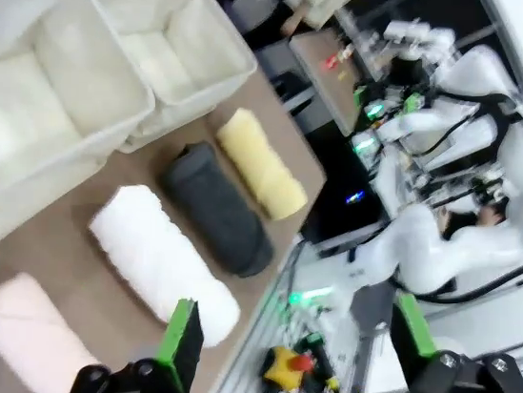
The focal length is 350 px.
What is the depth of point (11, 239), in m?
0.271
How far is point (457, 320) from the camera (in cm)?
250.5
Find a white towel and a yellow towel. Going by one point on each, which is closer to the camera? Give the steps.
White towel: pixel (160, 263), depth ~ 35.7 cm
Yellow towel: pixel (278, 192), depth ~ 63.7 cm
Compare the depths: 35.7 < 63.7
Closer to the camera: white towel
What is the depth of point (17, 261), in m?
0.270
